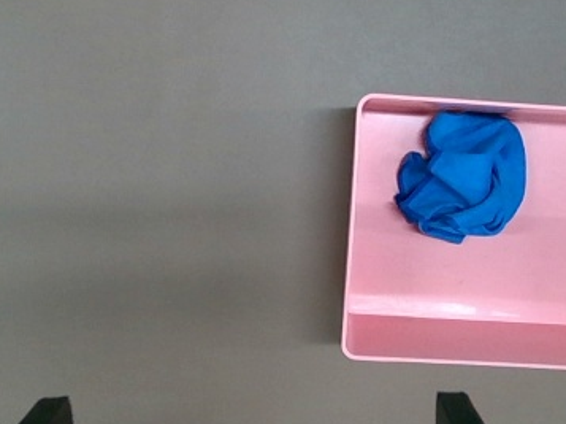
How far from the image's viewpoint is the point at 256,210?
65.5 centimetres

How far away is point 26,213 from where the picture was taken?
662mm

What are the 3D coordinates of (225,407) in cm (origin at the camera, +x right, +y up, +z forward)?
(-6.3, -21.5, 69.2)

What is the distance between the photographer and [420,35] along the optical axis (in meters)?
0.62

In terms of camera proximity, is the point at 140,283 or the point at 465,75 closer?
the point at 465,75

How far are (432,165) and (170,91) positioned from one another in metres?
0.28

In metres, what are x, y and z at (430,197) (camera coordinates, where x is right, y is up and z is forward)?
(0.148, 0.015, 0.613)

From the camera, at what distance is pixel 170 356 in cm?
68.4

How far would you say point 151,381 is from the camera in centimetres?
68.9

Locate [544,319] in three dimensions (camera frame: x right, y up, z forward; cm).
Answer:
(28.5, -11.7, 66.7)

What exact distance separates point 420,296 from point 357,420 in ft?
0.51

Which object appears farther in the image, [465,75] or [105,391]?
[105,391]

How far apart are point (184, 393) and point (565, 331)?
1.372ft

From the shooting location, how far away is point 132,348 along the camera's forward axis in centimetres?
68.3

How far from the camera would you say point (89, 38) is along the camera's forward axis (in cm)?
63.0

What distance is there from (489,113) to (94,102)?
409 mm

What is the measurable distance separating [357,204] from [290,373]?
201 mm

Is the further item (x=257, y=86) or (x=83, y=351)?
(x=83, y=351)

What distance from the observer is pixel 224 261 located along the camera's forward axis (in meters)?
0.66

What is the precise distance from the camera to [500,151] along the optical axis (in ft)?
2.02

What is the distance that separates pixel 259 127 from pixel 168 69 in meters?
0.11
